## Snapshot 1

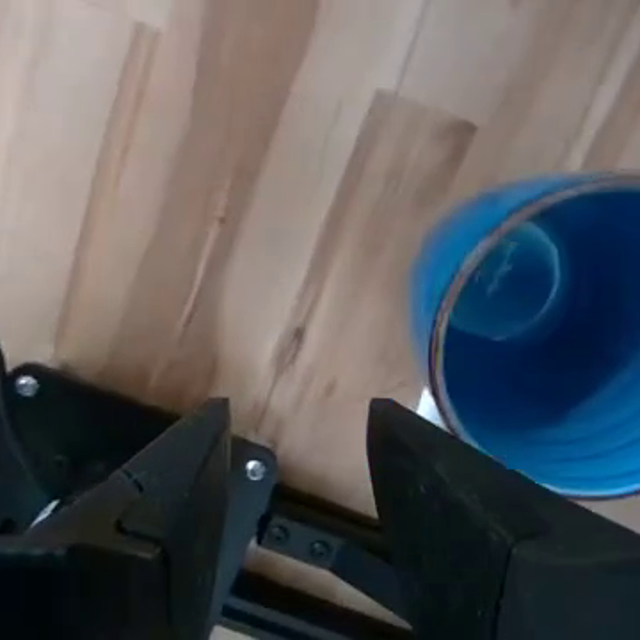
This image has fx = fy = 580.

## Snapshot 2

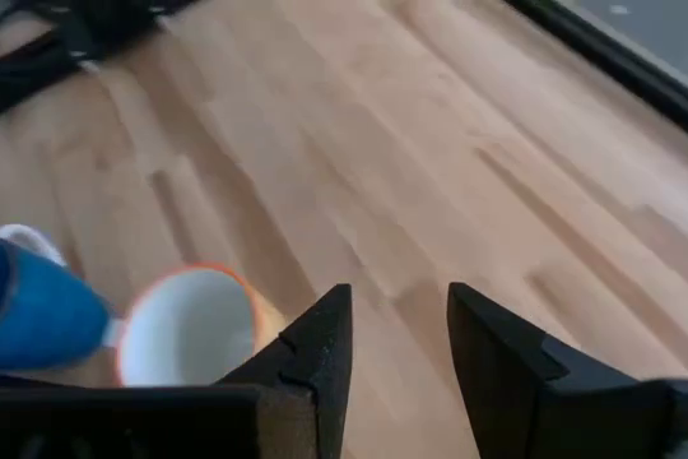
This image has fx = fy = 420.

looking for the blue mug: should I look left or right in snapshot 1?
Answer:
right
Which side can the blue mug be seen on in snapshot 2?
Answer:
left
